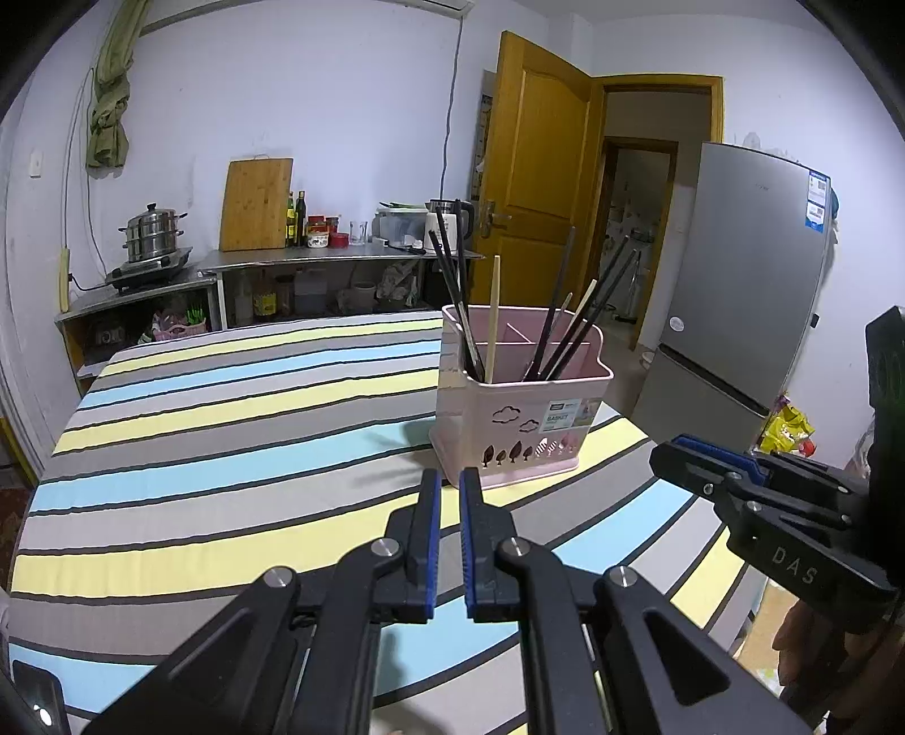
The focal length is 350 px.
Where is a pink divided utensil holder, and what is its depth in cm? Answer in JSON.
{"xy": [513, 429], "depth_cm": 28.4}
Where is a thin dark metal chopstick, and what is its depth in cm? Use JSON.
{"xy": [551, 310], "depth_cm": 28.8}
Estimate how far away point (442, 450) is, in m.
0.33
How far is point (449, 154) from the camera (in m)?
1.56
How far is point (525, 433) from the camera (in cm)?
29.0
